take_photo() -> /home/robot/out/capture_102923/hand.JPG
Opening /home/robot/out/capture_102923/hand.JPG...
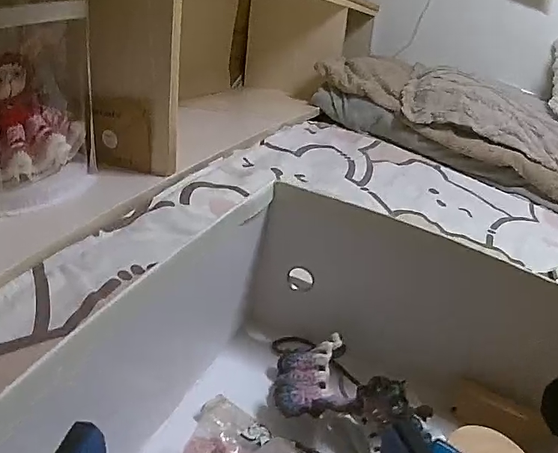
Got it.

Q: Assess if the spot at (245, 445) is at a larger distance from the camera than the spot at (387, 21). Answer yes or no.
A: No
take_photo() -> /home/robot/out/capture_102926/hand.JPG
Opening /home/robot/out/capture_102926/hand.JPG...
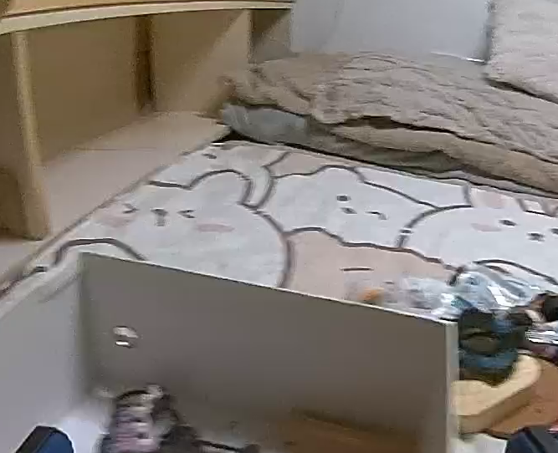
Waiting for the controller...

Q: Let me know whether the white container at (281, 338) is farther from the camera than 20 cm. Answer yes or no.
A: Yes
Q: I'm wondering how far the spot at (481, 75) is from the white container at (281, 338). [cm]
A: 97.5 cm
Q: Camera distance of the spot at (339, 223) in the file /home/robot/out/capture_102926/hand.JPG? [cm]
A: 72.8 cm
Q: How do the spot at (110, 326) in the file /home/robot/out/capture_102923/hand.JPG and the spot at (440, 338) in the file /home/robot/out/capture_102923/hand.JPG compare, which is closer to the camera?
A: The spot at (110, 326) in the file /home/robot/out/capture_102923/hand.JPG
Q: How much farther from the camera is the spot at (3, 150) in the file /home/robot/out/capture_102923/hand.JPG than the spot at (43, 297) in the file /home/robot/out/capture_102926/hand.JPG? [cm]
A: 9.9 cm
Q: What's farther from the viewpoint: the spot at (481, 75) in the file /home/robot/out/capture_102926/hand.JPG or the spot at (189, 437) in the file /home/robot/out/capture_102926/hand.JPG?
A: The spot at (481, 75) in the file /home/robot/out/capture_102926/hand.JPG
